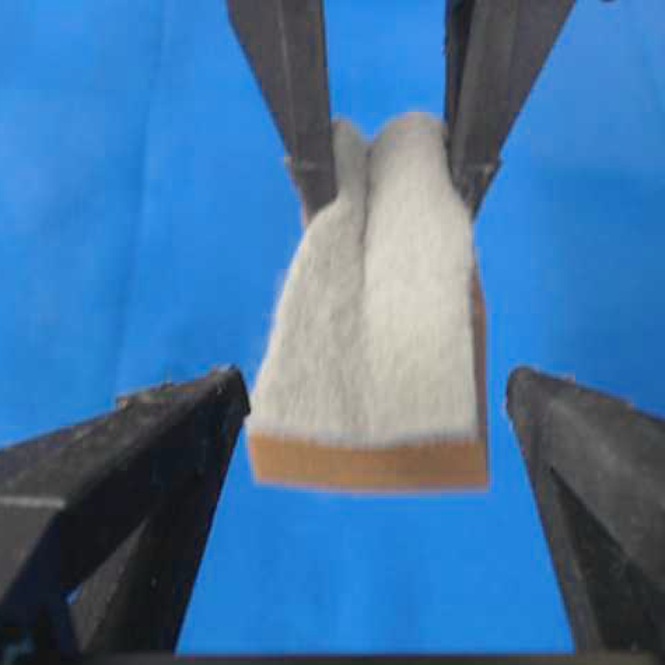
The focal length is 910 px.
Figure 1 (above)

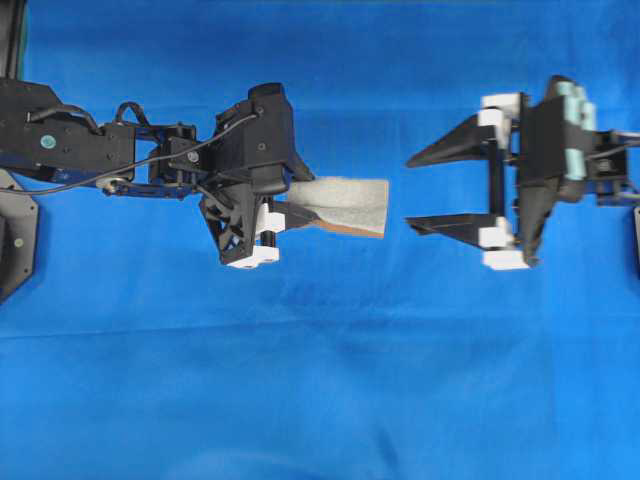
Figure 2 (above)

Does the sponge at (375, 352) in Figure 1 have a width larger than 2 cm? yep
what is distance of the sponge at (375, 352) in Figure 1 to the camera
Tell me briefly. I'd estimate 22.4 cm.
